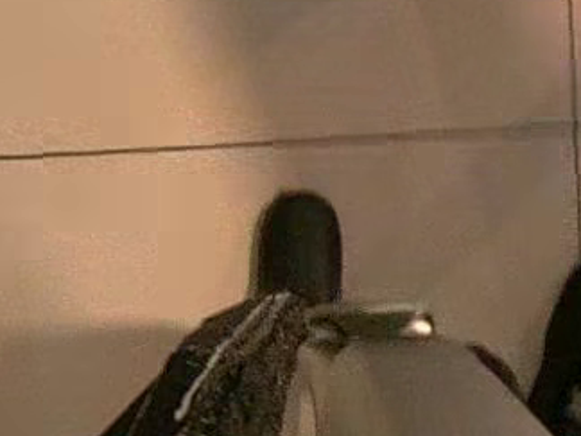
- the surface at (580, 291) depth value: 0.631m.
- straight-line distance the surface at (144, 282) to the surface at (580, 291): 0.376m.
- the surface at (108, 304) camera distance: 0.584m.
- the surface at (151, 158) depth (from camera): 0.588m.
- the surface at (90, 277) depth estimate: 0.583m.
